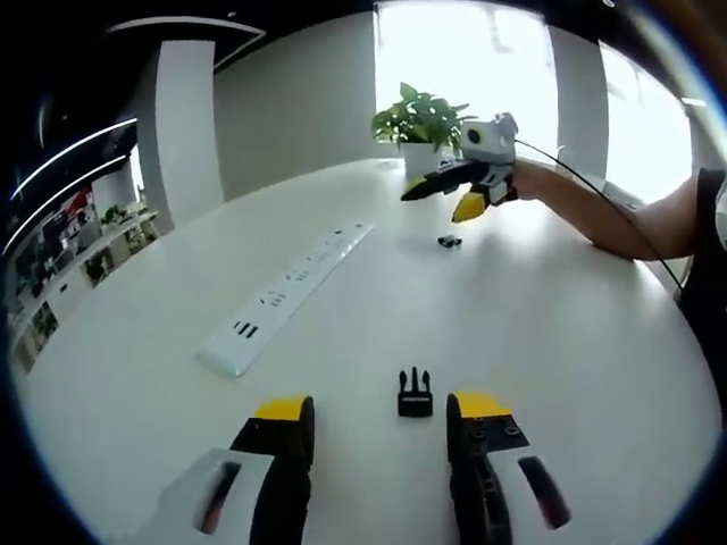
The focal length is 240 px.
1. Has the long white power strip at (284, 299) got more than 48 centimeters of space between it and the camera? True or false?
False
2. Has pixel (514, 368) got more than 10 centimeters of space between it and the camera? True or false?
True
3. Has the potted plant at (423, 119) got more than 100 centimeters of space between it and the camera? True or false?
False
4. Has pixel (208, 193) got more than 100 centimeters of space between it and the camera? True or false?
True
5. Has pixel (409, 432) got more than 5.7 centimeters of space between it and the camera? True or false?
True
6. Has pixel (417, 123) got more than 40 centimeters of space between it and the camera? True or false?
True
